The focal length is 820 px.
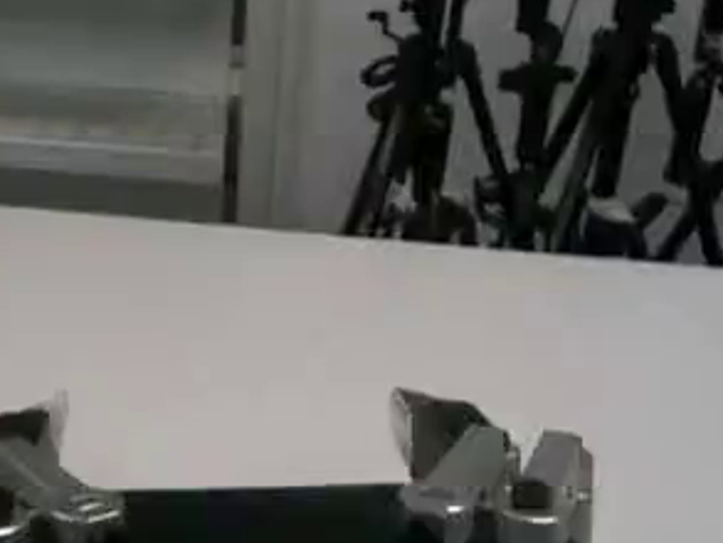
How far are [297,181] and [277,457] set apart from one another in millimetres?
1236

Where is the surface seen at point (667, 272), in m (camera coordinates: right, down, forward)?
(0.210, 0.000, 0.620)

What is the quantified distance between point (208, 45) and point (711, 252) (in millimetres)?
833

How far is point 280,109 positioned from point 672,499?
1236 millimetres

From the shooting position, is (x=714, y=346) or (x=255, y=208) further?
(x=255, y=208)

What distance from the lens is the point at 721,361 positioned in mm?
493

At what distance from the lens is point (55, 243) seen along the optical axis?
551mm

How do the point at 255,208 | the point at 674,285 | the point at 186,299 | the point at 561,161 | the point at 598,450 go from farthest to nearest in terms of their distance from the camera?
the point at 255,208, the point at 561,161, the point at 674,285, the point at 186,299, the point at 598,450

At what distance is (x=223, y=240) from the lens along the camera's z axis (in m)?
0.59

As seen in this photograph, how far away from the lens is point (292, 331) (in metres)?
0.46

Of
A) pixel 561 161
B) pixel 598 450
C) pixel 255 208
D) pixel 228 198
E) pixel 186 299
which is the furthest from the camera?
pixel 255 208

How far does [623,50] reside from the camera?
1156mm

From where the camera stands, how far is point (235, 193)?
37.72 inches

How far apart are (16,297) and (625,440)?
0.34 metres

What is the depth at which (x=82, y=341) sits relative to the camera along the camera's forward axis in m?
0.42

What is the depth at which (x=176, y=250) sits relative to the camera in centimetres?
56.4

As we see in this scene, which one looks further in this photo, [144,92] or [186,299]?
[144,92]

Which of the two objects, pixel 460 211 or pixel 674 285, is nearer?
pixel 674 285

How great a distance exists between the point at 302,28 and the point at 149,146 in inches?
20.41

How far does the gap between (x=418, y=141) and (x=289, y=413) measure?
707 millimetres

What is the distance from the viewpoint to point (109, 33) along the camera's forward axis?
1.34 metres

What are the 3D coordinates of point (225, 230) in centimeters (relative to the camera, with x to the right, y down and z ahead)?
(-10.3, -3.1, 60.6)

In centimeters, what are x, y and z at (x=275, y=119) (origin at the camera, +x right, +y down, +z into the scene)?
(-15.1, -25.9, 138.9)
